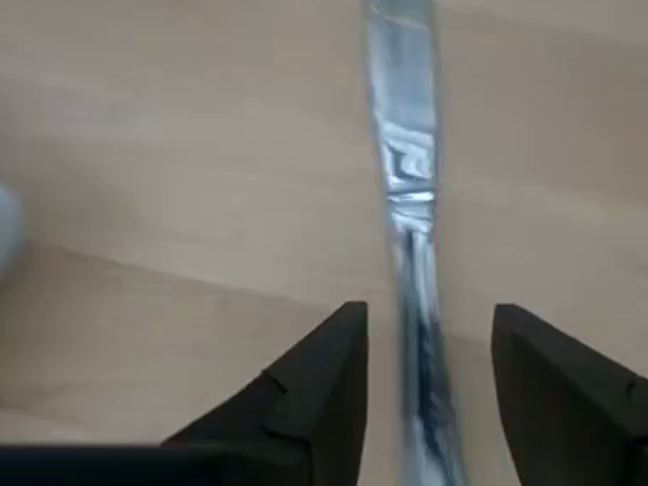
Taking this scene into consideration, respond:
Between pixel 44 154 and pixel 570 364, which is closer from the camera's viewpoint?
pixel 570 364

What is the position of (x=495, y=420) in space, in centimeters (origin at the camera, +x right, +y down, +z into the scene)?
(4.9, 5.1, 15.8)

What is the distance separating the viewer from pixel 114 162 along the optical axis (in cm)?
17.4

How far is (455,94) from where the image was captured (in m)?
0.164

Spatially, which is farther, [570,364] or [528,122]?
[528,122]

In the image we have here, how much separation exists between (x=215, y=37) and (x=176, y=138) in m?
0.032

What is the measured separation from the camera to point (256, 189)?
0.169m

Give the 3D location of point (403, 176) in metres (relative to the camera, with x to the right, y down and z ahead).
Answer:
(0.024, -0.019, 0.164)

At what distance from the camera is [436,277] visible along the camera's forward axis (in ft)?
0.531

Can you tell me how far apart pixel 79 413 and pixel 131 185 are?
6.7 cm

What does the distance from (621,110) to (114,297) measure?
0.518 feet

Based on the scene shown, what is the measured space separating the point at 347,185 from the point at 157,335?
7.0 centimetres

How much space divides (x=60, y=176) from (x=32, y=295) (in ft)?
0.116

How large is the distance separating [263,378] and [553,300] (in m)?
0.112

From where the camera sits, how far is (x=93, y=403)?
171 mm

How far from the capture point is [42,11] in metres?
0.179

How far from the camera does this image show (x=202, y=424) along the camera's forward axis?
2.52 inches

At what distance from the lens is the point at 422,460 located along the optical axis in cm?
15.9

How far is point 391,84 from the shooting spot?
0.545 ft

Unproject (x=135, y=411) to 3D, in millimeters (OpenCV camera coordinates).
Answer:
(-53, 48, 169)

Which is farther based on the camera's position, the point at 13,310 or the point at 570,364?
the point at 13,310
